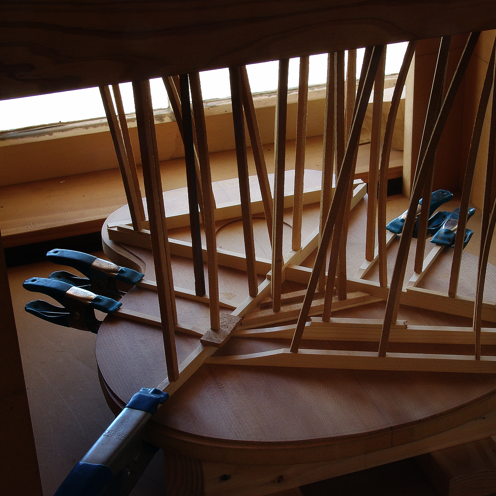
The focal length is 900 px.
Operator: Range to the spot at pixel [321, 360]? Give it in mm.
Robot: 845mm
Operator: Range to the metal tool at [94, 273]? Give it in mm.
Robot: 978mm
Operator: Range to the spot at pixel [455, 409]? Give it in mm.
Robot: 812mm
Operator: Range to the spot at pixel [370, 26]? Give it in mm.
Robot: 684mm
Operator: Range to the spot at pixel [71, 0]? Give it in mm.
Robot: 595mm
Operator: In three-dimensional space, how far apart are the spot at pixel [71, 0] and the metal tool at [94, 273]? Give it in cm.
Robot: 43.3cm
